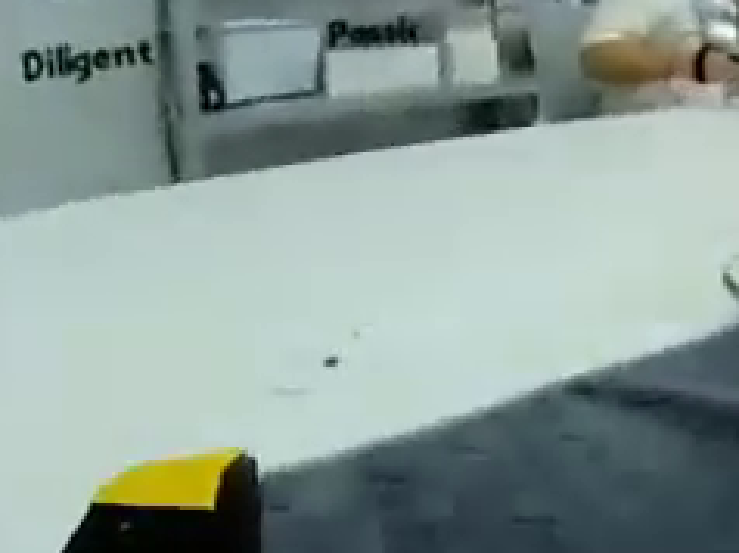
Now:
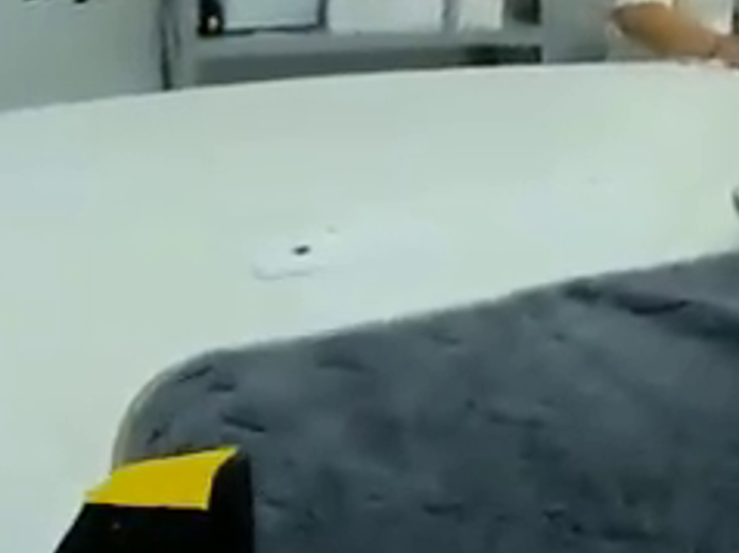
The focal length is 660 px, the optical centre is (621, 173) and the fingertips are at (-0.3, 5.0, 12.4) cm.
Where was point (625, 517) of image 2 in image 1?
out of view
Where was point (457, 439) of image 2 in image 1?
[481, 539]
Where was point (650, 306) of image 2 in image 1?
[648, 398]
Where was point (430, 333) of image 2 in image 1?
[448, 443]
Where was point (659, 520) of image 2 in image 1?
out of view
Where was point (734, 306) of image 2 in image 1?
[725, 395]
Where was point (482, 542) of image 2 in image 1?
out of view
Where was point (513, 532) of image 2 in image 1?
out of view
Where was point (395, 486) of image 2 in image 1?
out of view
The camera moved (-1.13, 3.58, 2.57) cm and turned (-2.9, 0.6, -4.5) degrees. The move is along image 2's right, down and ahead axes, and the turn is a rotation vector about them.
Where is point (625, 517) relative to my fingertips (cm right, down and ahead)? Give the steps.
In image 1: out of view, so can't triangulate
Estimated depth ≈ 16.9 cm
Right of the camera ≈ 0.1 cm
Down from the camera ≈ 9.7 cm
From the fingertips = (right, down, depth) − fingertips = (0.1, 9.7, 16.9) − (-0.3, 5.0, 12.4) = (0.4, 4.7, 4.5) cm
Would closing now pinch that exact spot? no
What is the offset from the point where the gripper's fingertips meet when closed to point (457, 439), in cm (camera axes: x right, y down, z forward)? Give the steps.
In image 1: (481, 539)
Lens distortion: too large to triangulate
Estimated depth ≈ 19.4 cm
Right of the camera ≈ -5.2 cm
Down from the camera ≈ 8.5 cm
From the fingertips = (right, down, depth) − fingertips = (-5.2, 8.5, 19.4) − (-0.3, 5.0, 12.4) = (-4.9, 3.5, 7.0) cm
Would closing now pinch that exact spot? no
